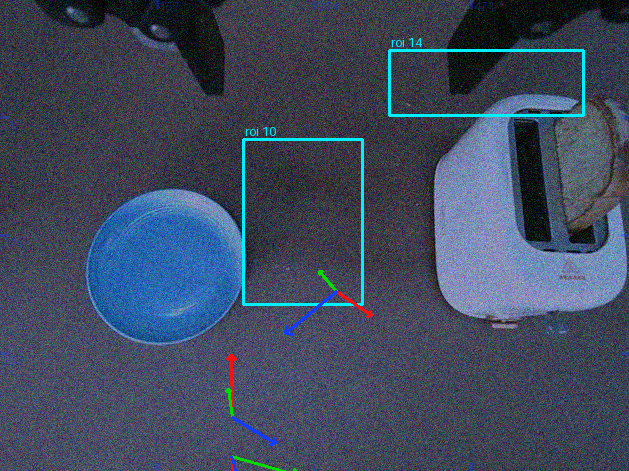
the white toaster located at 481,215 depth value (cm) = 38
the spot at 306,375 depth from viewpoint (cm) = 47
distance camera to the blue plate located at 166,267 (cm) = 49
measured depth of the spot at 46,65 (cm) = 57
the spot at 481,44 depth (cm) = 12
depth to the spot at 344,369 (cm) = 47
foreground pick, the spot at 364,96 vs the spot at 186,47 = spot at 186,47
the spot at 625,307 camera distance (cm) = 50
